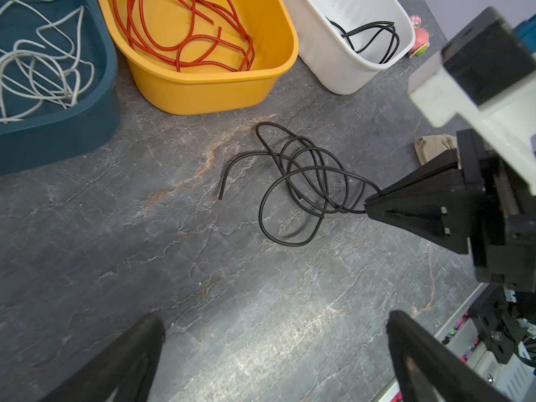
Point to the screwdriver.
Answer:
not visible
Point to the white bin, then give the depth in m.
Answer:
(334, 66), 0.280 m
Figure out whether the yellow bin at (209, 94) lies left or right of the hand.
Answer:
left
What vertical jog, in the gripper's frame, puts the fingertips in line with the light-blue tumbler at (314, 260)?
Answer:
can't see any light-blue tumbler
